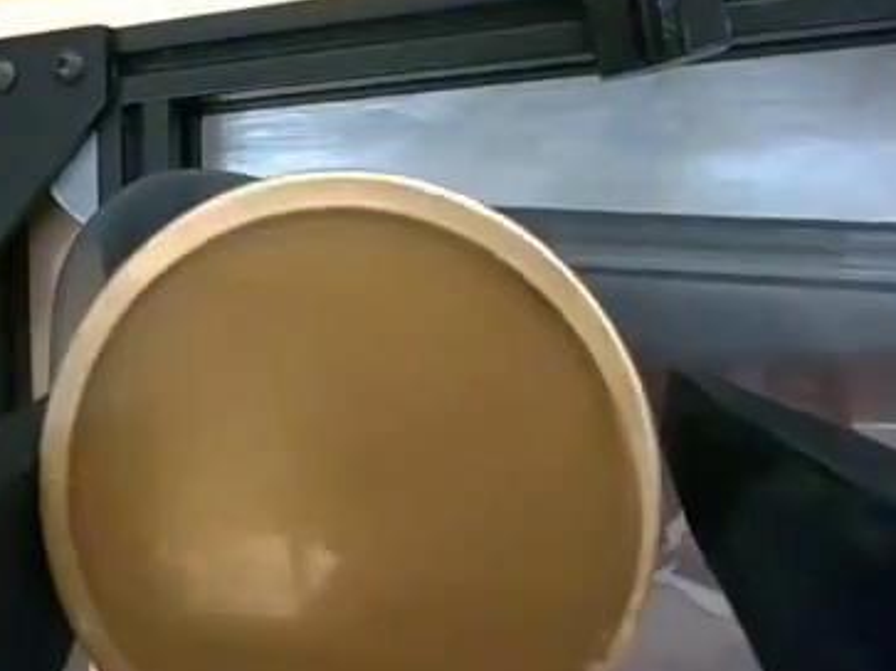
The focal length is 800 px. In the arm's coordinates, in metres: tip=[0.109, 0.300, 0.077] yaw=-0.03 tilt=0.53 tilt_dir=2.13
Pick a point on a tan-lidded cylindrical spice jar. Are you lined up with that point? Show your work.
Tan-lidded cylindrical spice jar: pixel (351, 435)
Spot straight below the gripper: (406, 410)
Error right in the picture ~ 0.000 m
Error up in the picture ~ 0.000 m
Picture right, in the arm's axes = (cos(yaw), sin(yaw)) = (cos(-0.03), sin(-0.03)) = (1.000, -0.030)
Picture up, in the arm's axes = (-sin(yaw), cos(yaw)) = (0.030, 1.000)
Move = error right * picture right + error up * picture up = 0.000 * (1.000, -0.030) + 0.000 * (0.030, 1.000) = (0.000, 0.000) m
Target = tip + move = (0.109, 0.300) + (0.000, 0.000) = (0.109, 0.300) m
Distance to move = sqrt(0.000**2 + 0.000**2) = 0.000 m
Lined up (within 0.02 m)? 0.000 < 0.02, so yes
